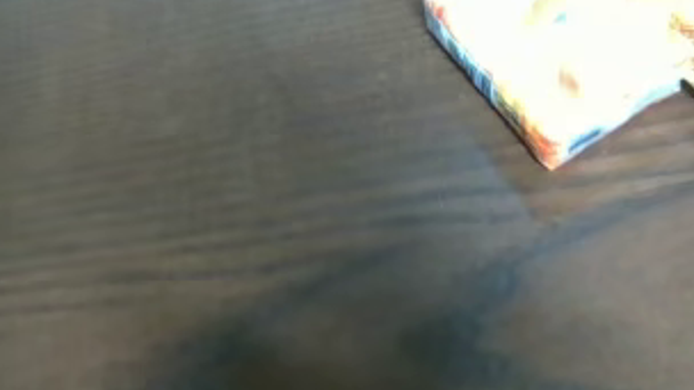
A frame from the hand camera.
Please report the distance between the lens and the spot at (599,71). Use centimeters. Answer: 23.5 cm
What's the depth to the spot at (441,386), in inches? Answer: 8.8 in
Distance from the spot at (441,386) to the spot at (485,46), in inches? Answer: 4.3 in
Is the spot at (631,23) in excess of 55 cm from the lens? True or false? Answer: false
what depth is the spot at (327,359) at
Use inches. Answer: 9.1 in
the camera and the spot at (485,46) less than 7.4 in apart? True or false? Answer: false
